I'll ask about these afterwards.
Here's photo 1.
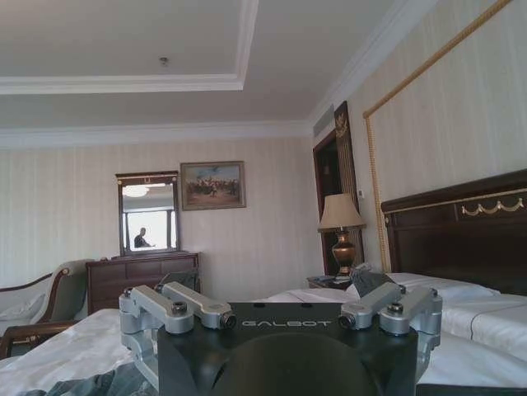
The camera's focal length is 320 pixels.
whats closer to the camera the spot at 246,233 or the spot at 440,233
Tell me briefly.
Closer: the spot at 440,233
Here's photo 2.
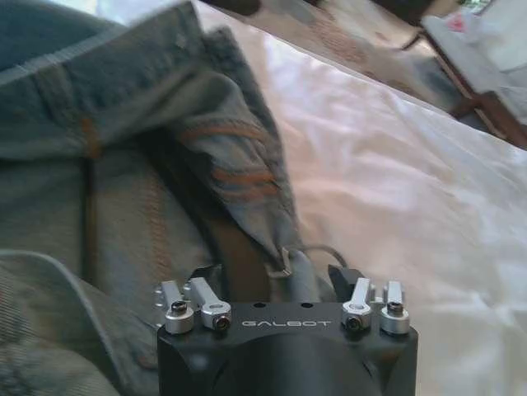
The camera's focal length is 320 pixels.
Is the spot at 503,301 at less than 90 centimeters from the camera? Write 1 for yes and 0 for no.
1
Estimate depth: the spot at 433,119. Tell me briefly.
67 centimeters.
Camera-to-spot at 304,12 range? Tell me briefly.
262 centimeters.
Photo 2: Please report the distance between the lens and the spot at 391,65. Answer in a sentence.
That's 290 centimeters.
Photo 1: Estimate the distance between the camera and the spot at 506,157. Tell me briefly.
Close to 147 centimeters.
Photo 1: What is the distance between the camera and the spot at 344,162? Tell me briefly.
Estimated at 326 centimeters.
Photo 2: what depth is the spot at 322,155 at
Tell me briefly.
42 centimeters or so.
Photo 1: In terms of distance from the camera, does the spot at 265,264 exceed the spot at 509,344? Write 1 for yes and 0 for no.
1
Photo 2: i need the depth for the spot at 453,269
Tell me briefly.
39 centimeters.
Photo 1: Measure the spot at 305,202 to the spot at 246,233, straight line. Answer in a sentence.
The distance is about 86 centimeters.
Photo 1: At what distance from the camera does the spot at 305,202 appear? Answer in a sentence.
It's 420 centimeters away.
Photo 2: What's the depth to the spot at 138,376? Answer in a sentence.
I'd say 18 centimeters.
